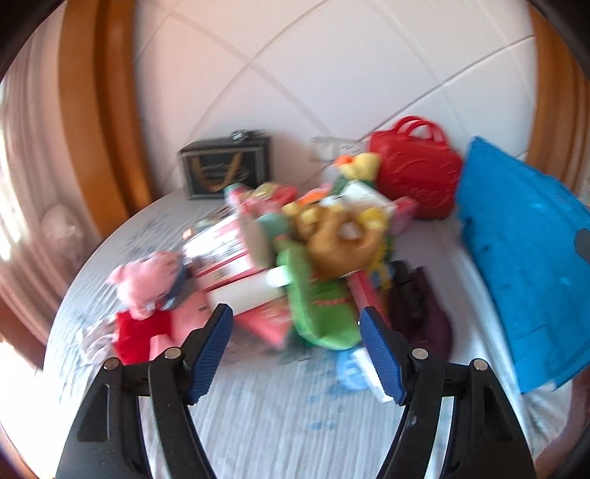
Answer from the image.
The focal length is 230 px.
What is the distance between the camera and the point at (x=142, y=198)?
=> About 70.9 cm.
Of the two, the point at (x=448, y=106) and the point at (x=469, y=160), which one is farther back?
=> It would be the point at (x=448, y=106).
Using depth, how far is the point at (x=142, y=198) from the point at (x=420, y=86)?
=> Straight line: 103.3 cm.
